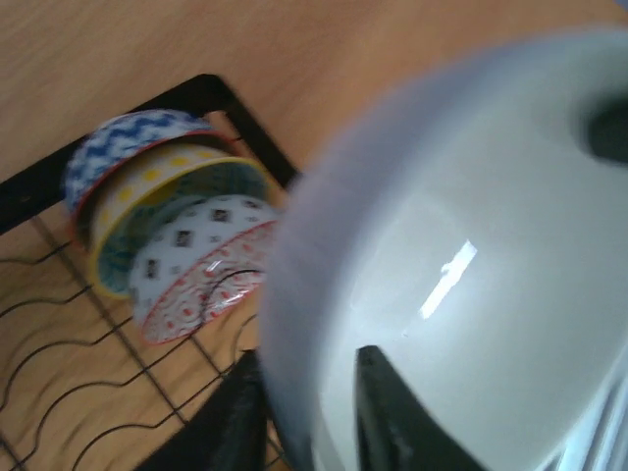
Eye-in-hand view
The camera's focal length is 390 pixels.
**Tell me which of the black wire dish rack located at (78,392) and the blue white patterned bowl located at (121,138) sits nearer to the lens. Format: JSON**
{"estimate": "blue white patterned bowl"}

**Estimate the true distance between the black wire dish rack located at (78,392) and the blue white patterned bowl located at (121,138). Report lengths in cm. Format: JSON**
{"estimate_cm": 19.1}

